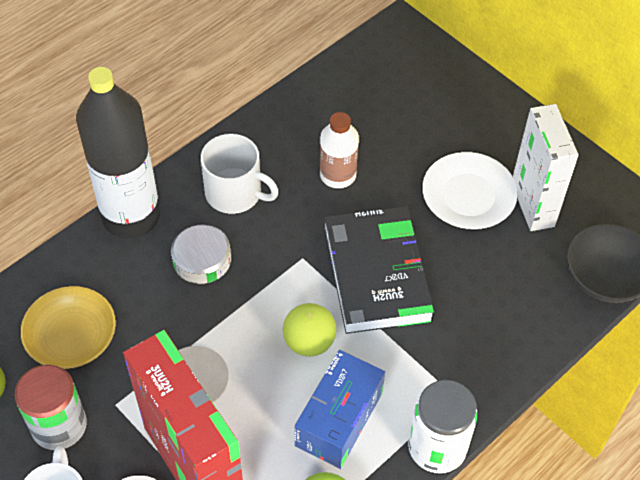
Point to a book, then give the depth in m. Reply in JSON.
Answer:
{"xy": [378, 270], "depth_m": 1.638}

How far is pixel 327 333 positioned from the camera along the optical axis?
1549 mm

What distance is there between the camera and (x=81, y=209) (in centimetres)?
277.5

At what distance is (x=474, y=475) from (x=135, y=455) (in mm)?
1090

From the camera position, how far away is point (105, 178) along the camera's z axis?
61.99 inches

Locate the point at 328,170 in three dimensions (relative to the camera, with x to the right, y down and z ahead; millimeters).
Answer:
(13, -105, 1723)

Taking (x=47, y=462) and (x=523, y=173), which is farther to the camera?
(x=523, y=173)

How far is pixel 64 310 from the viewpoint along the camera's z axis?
162.1 cm

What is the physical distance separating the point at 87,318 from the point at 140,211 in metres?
0.17

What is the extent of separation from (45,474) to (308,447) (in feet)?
1.10

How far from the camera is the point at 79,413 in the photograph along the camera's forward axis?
1483 mm

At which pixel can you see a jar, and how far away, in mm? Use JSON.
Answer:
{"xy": [442, 426], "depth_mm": 1396}

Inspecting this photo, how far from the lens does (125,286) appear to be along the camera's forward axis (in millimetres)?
1651

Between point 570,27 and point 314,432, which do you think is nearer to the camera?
point 314,432

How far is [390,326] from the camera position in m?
1.62

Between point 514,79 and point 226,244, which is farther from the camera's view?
point 514,79

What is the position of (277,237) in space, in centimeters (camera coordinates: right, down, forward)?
(-6.3, -0.4, 170.1)

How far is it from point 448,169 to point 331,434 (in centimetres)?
50.5

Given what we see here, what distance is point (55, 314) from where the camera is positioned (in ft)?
5.30
